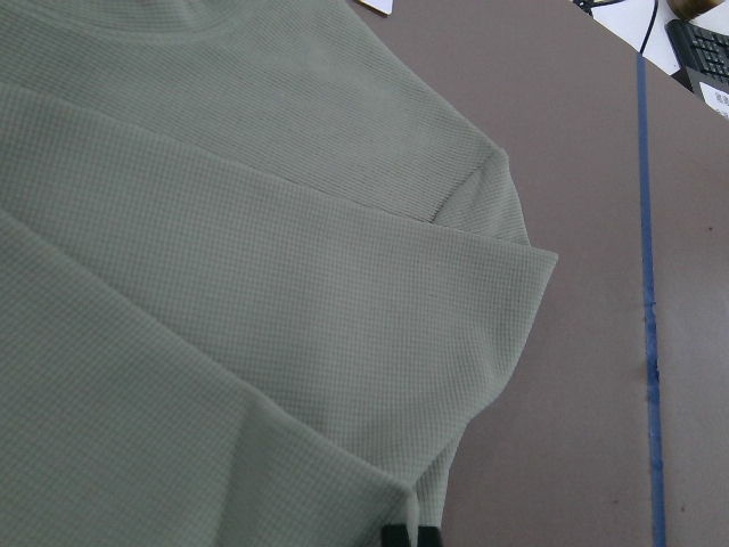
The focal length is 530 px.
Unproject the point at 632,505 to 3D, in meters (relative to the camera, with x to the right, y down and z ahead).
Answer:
(0.141, 0.124, 0.278)

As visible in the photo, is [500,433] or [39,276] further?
[500,433]

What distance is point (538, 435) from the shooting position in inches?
10.28

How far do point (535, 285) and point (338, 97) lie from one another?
0.136m

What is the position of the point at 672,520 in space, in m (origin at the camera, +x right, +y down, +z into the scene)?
(0.169, 0.137, 0.290)

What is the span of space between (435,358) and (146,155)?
147 millimetres

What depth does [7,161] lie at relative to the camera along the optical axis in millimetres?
179

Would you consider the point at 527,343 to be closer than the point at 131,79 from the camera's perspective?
No

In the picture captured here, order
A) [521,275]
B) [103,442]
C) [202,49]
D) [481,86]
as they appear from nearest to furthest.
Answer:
[103,442], [202,49], [521,275], [481,86]

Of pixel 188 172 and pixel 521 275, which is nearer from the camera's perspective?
pixel 188 172

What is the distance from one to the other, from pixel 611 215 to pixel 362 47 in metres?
0.194

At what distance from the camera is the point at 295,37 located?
259mm

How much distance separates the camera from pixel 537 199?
1.031 feet

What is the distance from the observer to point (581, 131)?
1.174 feet

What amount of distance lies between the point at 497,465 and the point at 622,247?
0.178 meters

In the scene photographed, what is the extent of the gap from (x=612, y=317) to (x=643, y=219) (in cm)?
9.0

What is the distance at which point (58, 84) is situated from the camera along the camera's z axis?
19.8 centimetres

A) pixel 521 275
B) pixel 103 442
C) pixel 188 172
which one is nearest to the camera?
pixel 103 442

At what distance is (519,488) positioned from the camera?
246 millimetres

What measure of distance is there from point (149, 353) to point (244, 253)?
5.3cm

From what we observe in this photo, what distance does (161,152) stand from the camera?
8.07 inches

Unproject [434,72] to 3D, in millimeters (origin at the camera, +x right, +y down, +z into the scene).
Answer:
(40, -115, 303)

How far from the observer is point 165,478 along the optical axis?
0.565ft
